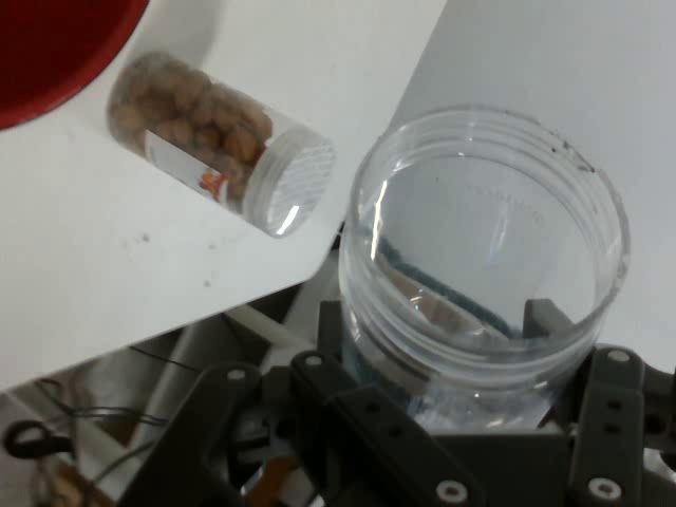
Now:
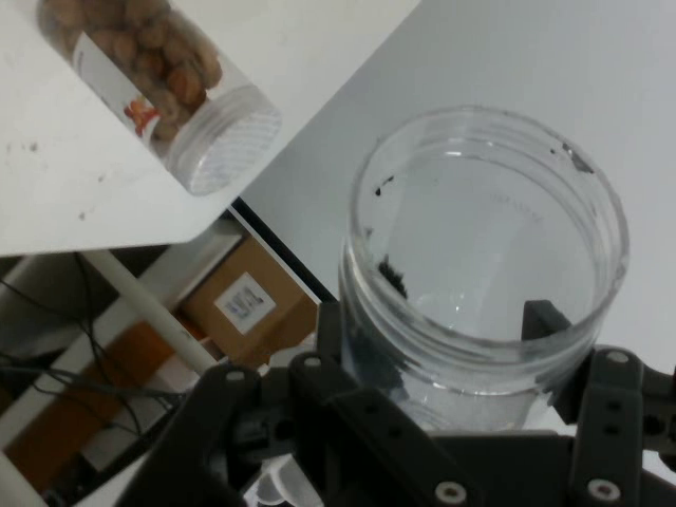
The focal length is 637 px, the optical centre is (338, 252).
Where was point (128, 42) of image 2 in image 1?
[184, 126]
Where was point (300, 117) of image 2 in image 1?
[373, 132]
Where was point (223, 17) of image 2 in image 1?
[267, 71]
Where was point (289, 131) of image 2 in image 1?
[367, 148]
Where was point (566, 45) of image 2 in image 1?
out of view
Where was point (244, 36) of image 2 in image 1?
[292, 80]
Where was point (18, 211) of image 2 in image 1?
[151, 295]
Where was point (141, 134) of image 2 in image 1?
[218, 200]
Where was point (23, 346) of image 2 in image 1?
hidden
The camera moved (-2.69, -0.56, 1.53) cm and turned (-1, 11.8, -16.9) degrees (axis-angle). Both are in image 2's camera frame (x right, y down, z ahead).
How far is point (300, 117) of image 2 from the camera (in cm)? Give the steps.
In image 1: (373, 132)
Lens distortion: small
Without the rotation = (373, 132) rotated by (1, -11.8, 16.9) degrees = (278, 116)
Parallax in x = 278 − 300 = -22 px
Pixels from centre = 278 − 338 = -60 px
Depth = (focal length × move right − pixels from centre × move ahead) / parallax = (637 × (-2.69) − (-60) × 1.53) / (-22) = (-1713.53 − (-91.8)) / (-22) = -1621.73 / (-22) = 73.7 cm
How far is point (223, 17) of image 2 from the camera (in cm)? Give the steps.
In image 1: (267, 71)
Lens distortion: small
Without the rotation = (267, 71) rotated by (1, -11.8, 16.9) degrees = (191, 19)
Parallax in x = 191 − 223 = -32 px
Pixels from centre = 191 − 338 = -147 px
Depth = (focal length × move right − pixels from centre × move ahead) / parallax = (637 × (-2.69) − (-147) × 1.53) / (-32) = (-1713.53 − (-224.91)) / (-32) = -1488.62 / (-32) = 46.5 cm
